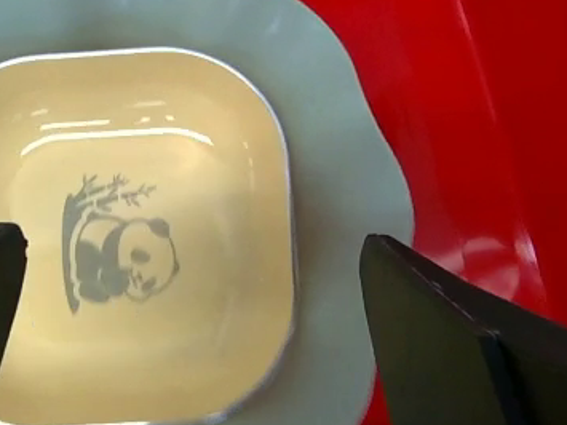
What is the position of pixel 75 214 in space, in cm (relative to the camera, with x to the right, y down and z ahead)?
(-8.3, 0.1, 24.5)

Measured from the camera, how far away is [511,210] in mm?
305

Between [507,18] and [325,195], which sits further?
[507,18]

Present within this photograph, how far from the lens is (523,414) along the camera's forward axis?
77 millimetres

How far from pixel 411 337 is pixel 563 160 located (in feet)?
0.608

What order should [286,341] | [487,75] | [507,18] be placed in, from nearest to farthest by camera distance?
[286,341] < [507,18] < [487,75]

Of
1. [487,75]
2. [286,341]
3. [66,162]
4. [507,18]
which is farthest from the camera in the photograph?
[487,75]

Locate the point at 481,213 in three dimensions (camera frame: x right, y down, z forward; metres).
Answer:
(0.092, 0.000, 0.307)

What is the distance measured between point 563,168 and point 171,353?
0.579 ft

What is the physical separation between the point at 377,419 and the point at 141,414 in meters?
0.114

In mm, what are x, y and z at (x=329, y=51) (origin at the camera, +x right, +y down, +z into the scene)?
(17, -59, 230)

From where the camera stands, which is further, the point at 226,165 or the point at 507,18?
the point at 507,18

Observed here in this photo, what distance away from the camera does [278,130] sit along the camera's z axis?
0.748 ft

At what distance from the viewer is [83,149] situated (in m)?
0.244

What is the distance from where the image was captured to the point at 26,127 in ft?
0.775

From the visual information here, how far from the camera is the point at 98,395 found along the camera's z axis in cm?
22.7

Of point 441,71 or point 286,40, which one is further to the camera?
point 441,71

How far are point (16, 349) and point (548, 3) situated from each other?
0.249m

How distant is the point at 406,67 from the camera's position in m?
0.311

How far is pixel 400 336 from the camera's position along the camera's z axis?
0.403 ft

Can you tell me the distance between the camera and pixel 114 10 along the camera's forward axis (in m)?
0.232

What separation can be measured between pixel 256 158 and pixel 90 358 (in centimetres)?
9.9

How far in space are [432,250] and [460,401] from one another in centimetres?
21.2
